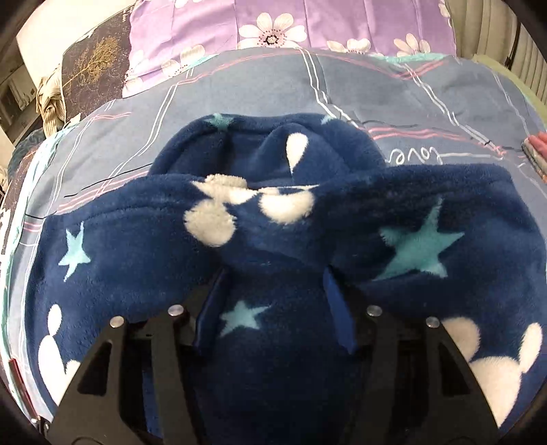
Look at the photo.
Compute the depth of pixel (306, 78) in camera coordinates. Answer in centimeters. 31.8 centimeters
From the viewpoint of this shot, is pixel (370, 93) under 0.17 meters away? No
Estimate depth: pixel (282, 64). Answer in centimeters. 33.1 centimeters
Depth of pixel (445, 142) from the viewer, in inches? 6.5 inches
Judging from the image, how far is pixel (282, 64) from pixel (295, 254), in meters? 0.391 meters
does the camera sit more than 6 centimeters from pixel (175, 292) Yes
